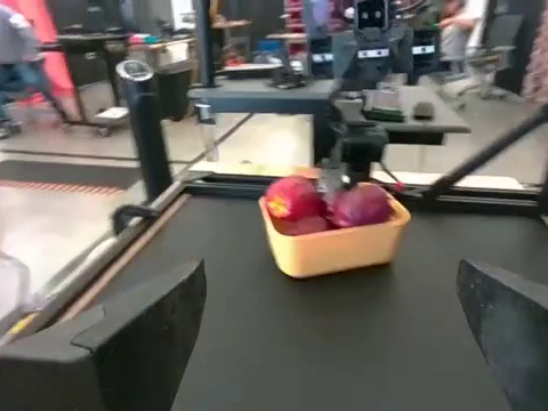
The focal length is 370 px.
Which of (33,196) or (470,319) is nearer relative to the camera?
(470,319)

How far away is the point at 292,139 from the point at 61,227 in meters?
2.06

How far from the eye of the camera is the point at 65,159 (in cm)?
355.7

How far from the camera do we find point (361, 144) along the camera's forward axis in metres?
0.65

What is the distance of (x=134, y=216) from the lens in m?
0.68

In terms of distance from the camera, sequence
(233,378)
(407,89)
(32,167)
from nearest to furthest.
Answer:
(233,378) → (407,89) → (32,167)

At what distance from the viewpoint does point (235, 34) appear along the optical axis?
16.622ft

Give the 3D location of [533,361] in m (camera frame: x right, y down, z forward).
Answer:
(0.054, 0.033, 0.072)

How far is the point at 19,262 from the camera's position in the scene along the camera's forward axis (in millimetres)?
2130

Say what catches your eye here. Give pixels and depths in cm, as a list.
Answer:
- tan basket [335,246]: 50.9 cm

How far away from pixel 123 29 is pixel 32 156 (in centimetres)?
165.6

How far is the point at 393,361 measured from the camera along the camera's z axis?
39.9cm

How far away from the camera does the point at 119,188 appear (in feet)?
9.62

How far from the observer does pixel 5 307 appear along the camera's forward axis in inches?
71.37

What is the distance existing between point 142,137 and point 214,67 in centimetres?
62.1

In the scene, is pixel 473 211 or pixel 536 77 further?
pixel 536 77

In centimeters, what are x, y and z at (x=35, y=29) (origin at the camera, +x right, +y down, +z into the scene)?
(-246.6, -183.4, 402.1)

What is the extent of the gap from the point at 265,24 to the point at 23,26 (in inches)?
106.17
